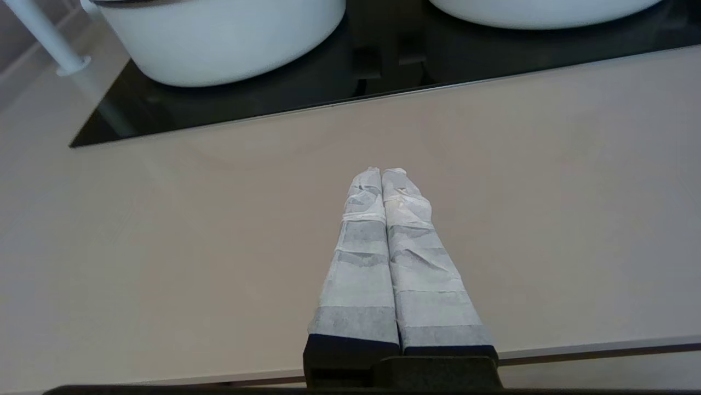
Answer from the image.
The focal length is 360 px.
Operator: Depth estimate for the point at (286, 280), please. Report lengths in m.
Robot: 0.270 meters
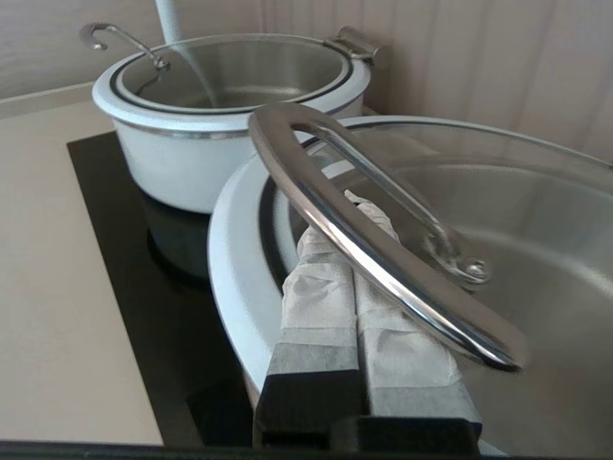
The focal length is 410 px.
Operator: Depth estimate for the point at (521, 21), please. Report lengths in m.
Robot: 0.410 meters
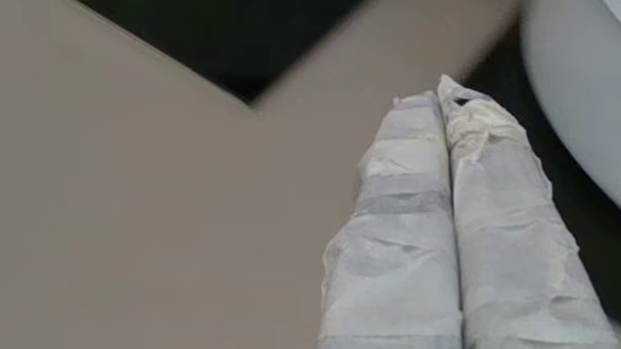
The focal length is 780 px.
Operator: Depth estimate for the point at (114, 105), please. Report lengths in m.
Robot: 0.424 meters
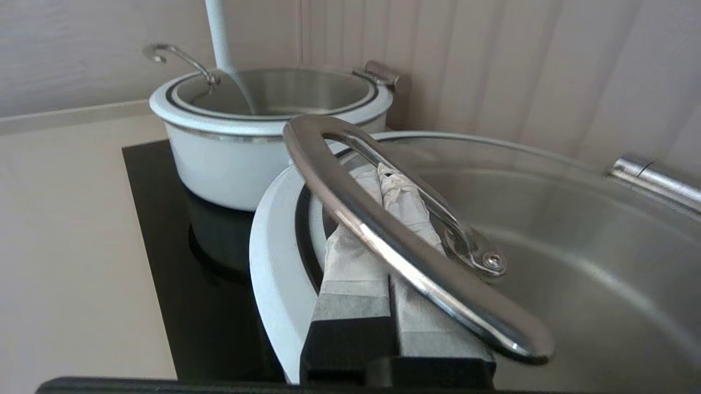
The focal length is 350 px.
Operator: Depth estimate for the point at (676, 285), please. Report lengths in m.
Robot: 0.277 meters
